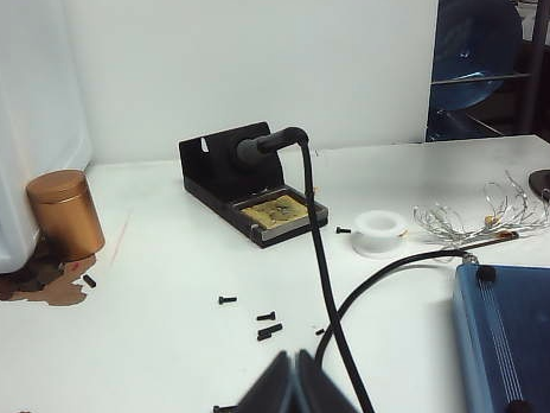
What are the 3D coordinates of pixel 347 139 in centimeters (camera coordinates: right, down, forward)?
(10.0, -9.2, 73.8)

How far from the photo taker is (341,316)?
397 millimetres

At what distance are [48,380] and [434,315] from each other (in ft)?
0.886

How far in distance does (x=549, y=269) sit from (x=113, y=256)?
0.352m

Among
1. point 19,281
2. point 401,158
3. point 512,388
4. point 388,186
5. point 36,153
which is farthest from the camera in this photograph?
point 401,158

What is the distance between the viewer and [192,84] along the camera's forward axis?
2.224 ft

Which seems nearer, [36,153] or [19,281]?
[19,281]

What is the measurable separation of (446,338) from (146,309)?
221mm

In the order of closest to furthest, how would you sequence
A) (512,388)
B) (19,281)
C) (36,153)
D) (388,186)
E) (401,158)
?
1. (512,388)
2. (19,281)
3. (36,153)
4. (388,186)
5. (401,158)

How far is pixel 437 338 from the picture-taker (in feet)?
1.224

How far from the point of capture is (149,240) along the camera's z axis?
50.4cm

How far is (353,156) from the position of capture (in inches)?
27.51

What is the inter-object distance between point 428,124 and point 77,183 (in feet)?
1.663

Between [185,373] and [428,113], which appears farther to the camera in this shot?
[428,113]

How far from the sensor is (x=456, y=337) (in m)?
0.372

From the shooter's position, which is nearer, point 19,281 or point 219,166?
point 19,281

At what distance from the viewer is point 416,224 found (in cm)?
52.1

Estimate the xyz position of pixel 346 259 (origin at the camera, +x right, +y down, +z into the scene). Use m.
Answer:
(0.063, 0.046, 0.469)

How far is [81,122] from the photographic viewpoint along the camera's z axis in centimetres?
63.9

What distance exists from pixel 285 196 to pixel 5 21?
29.0 cm

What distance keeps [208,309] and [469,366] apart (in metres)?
0.190

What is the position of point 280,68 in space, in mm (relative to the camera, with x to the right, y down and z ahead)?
(7, -173, 684)

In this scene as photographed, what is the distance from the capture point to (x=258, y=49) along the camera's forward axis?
669mm
